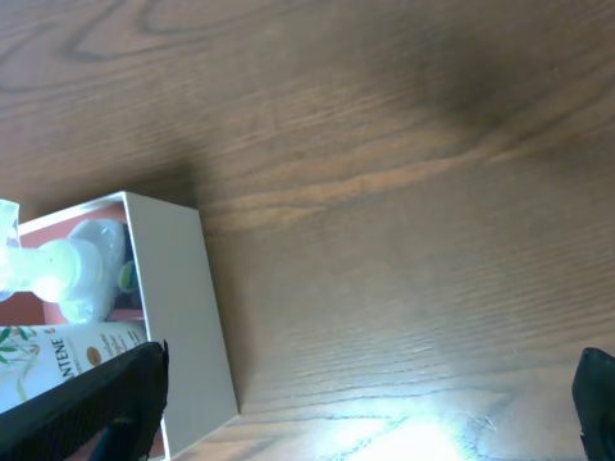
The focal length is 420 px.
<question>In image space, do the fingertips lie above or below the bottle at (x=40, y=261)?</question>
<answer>below</answer>
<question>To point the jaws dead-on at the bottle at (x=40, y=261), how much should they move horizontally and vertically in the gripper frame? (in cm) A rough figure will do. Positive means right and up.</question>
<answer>(-20, -5)</answer>
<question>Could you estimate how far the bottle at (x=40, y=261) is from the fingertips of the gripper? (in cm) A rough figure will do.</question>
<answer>25</answer>
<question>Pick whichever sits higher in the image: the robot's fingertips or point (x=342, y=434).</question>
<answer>the robot's fingertips</answer>
